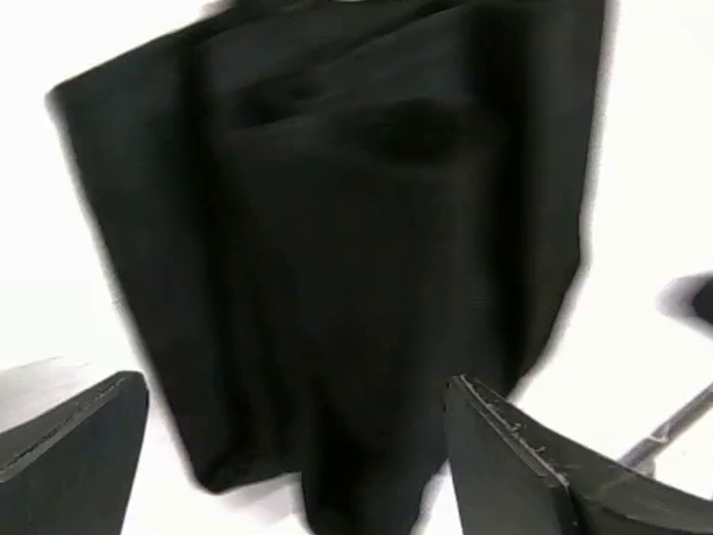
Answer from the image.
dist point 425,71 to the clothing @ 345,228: 6.9cm
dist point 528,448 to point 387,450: 15.9cm
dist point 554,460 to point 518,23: 19.6cm
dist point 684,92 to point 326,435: 41.8cm
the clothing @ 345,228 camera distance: 22.5cm
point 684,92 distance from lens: 51.5cm
